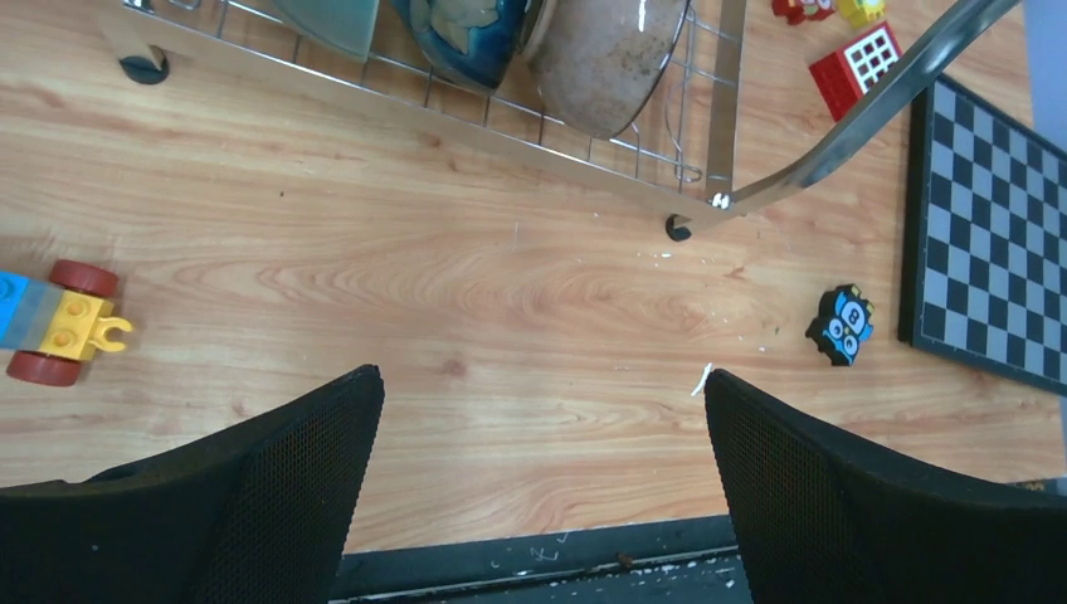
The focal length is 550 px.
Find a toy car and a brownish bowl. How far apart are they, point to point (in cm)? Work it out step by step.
Toy car: pixel (55, 321), depth ≈ 26.2 cm
Brownish bowl: pixel (617, 52), depth ≈ 28.0 cm
Offset in the image plane ≈ 30.9 cm
Depth offset = 28.0 − 26.2 = 1.8 cm
Straight-line distance = √(offset in the image plane² + depth offset²) = √(30.9² + 1.8²) = 31.0 cm
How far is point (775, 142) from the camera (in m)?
0.511
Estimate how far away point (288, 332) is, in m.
0.331
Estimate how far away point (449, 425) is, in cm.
36.4
